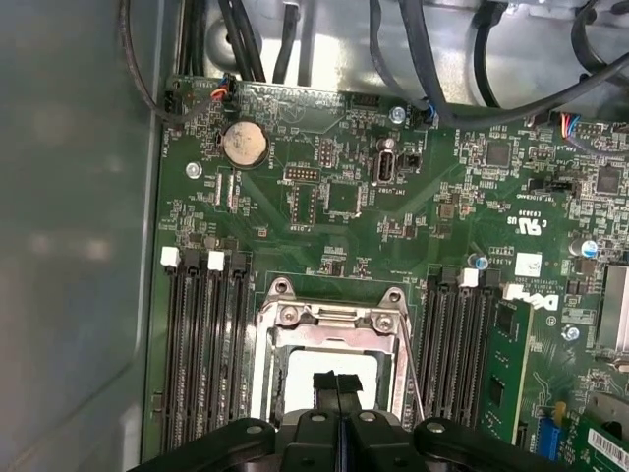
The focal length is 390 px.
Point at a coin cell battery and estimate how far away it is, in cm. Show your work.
Pixel: (244, 146)
Opposite edges: (228, 127), (260, 159)
Apparent span = sqrt((260 - 228)^2 + (159 - 127)^2) = 45 px
Real span: about 2.1 cm
Distance from the camera = focal length * real span / apparent span = 390 * 2.1 / 45 = 18.2 cm
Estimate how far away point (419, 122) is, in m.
0.18
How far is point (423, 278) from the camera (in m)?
0.20
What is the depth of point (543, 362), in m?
0.20
